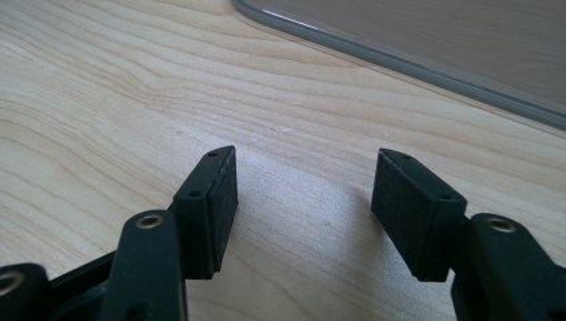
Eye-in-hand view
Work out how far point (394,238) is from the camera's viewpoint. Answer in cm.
8.0 cm
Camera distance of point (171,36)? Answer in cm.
15.2 cm
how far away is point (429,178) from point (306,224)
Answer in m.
0.046 m
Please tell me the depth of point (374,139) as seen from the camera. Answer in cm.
12.4 cm
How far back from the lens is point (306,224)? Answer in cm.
10.4 cm
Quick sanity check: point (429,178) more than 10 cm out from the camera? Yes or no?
No
